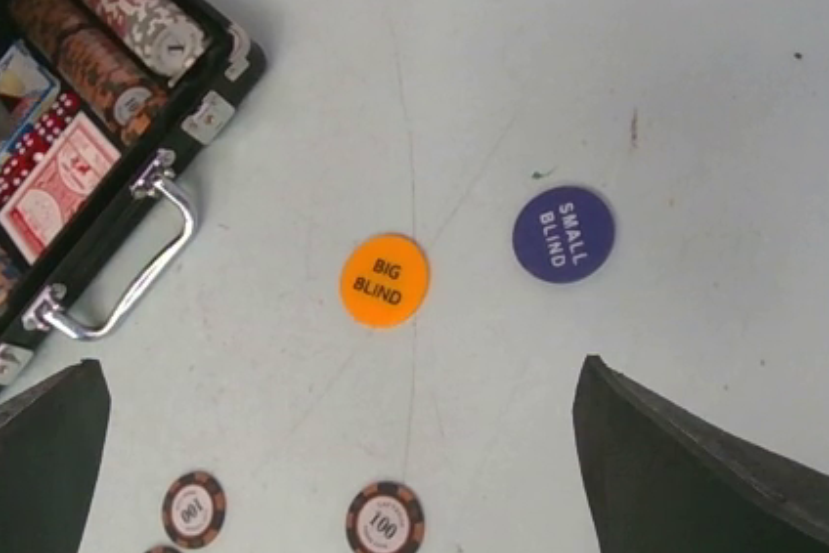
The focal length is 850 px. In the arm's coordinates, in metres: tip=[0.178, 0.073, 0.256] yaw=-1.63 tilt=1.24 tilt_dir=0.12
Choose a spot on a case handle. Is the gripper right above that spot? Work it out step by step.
Case handle: pixel (157, 186)
Where the gripper would land: (608, 486)
Offset right in the picture ≈ -0.235 m
Offset up in the picture ≈ 0.176 m
Picture right, in the arm's axes = (cos(yaw), sin(yaw)) = (cos(-1.63), sin(-1.63)) = (-0.059, -0.998)
Picture up, in the arm's axes = (-sin(yaw), cos(yaw)) = (0.998, -0.059)
Move = offset right · picture right + offset up · picture up = -0.235 · (-0.059, -0.998) + 0.176 · (0.998, -0.059) = (0.190, 0.224) m
Goal = tip + move = (0.178, 0.073) + (0.190, 0.224) = (0.368, 0.297) m
Distance to move = √(0.190² + 0.224²) = 0.294 m
Lined up (within 0.02 m)? 0.294 ≥ 0.02, so no
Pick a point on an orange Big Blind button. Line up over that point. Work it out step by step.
Orange Big Blind button: pixel (388, 270)
Where the gripper would land: (608, 486)
Offset right in the picture ≈ -0.101 m
Offset up in the picture ≈ 0.112 m
Picture right, in the arm's axes = (cos(yaw), sin(yaw)) = (cos(-1.63), sin(-1.63)) = (-0.059, -0.998)
Picture up, in the arm's axes = (-sin(yaw), cos(yaw)) = (0.998, -0.059)
Move = offset right · picture right + offset up · picture up = -0.101 · (-0.059, -0.998) + 0.112 · (0.998, -0.059) = (0.118, 0.094) m
Goal = tip + move = (0.178, 0.073) + (0.118, 0.094) = (0.296, 0.167) m
Distance to move = √(0.118² + 0.094²) = 0.151 m
Lined up to begin with (within 0.02 m)? 0.151 ≥ 0.02, so no
